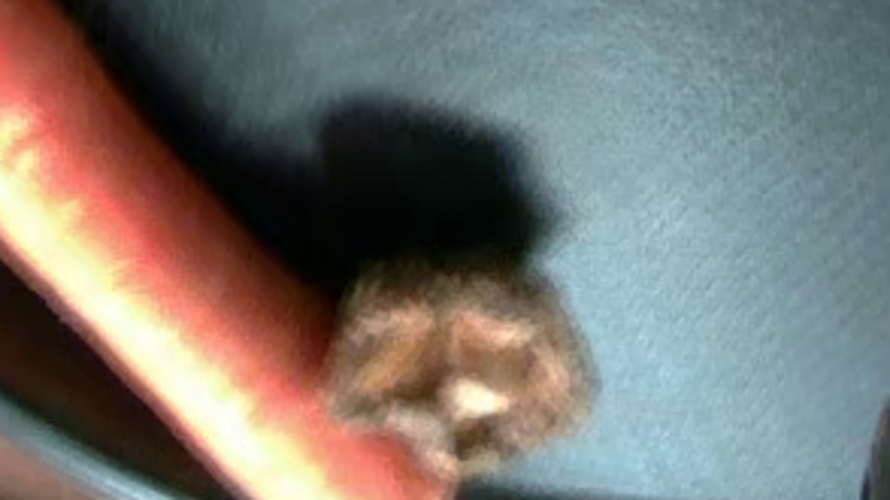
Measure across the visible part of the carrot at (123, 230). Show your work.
Physical size ≈ 2.6 cm
Edges: (47, 299), (189, 171)
Size in the image = √((189 − 47)² + (299 − 171)²) = 191 px
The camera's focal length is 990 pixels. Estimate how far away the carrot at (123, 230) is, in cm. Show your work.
Depth = focal length × physical size ÷ size in the image = 990 × 2.6 ÷ 191 = 13.5 cm
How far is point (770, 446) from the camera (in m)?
0.206
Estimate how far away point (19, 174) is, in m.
0.122
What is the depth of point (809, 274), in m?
0.167
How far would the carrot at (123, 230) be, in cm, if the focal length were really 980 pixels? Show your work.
Depth = focal length × physical size ÷ size in the image = 980 × 2.6 ÷ 191 = 13.3 cm
